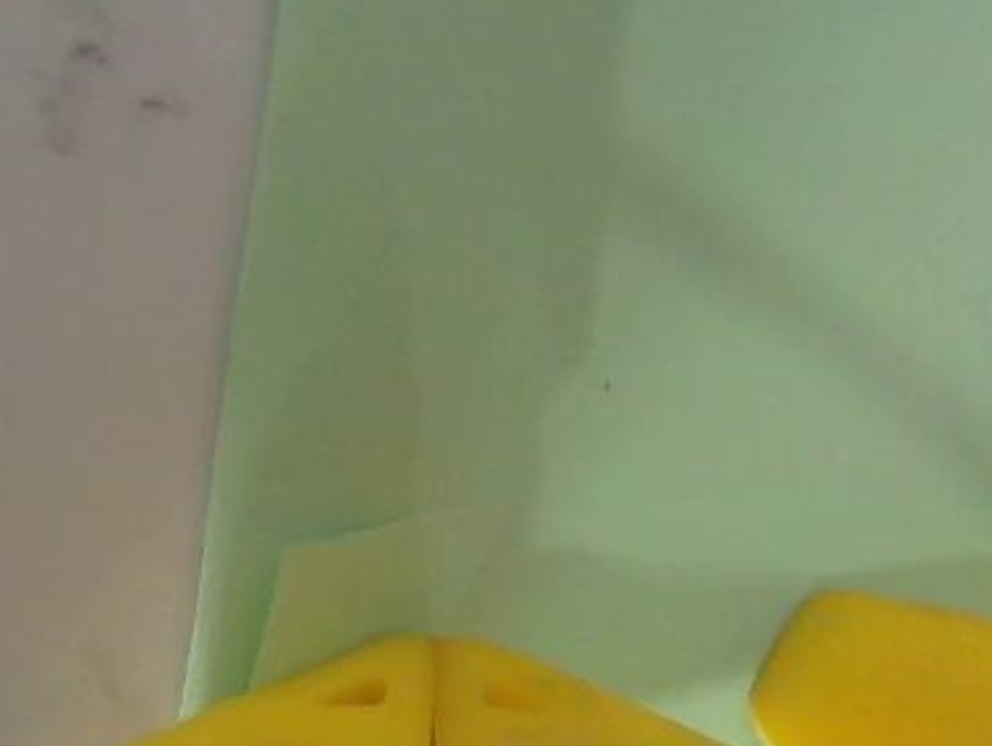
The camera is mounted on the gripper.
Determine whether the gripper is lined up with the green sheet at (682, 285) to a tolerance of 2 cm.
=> no
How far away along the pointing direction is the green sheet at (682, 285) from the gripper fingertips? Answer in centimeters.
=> about 2.9 cm
